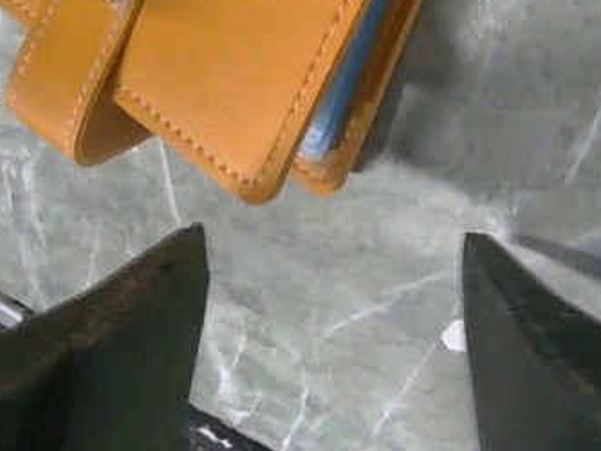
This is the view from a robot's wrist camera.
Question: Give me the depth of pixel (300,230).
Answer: 7.6 in.

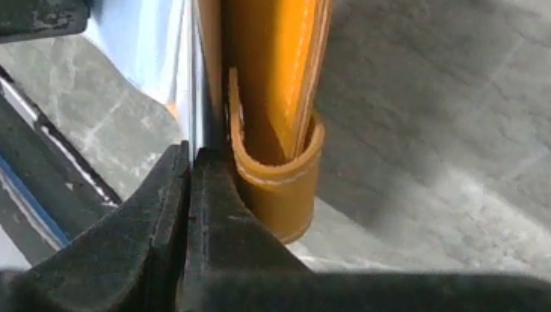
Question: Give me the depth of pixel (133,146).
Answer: 9.9 in.

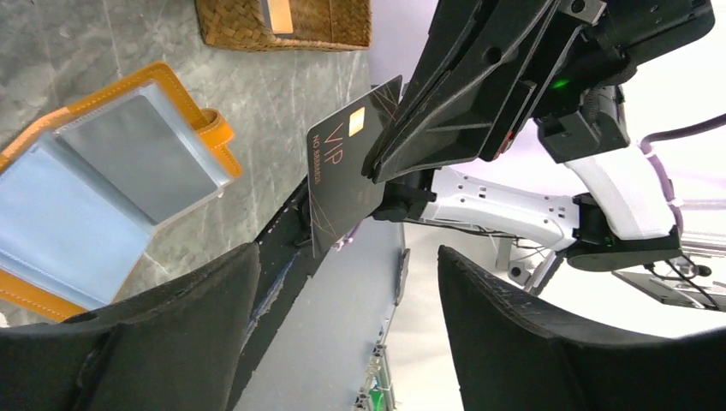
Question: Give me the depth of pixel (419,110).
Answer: 7.1 in.

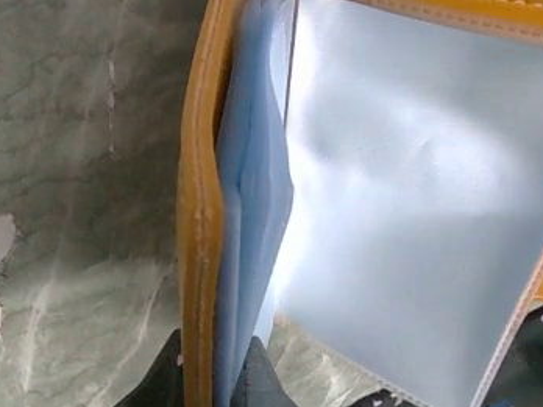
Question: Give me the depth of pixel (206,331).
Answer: 3.6 in.

